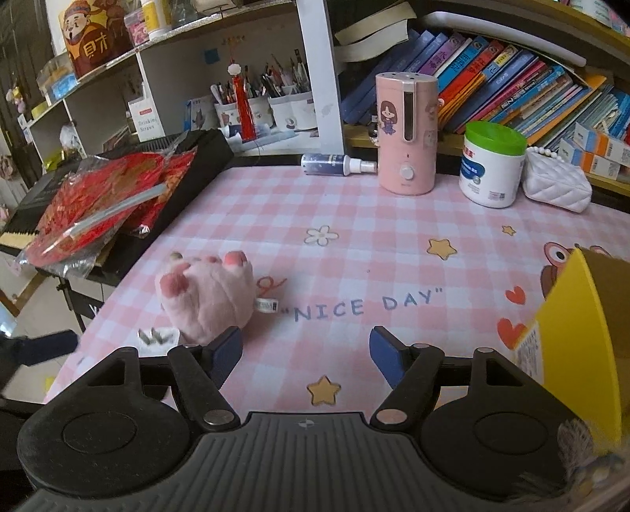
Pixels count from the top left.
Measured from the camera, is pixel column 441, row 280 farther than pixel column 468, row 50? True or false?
false
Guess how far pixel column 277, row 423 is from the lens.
about 2.1 in
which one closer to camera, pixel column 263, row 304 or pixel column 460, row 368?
pixel column 460, row 368
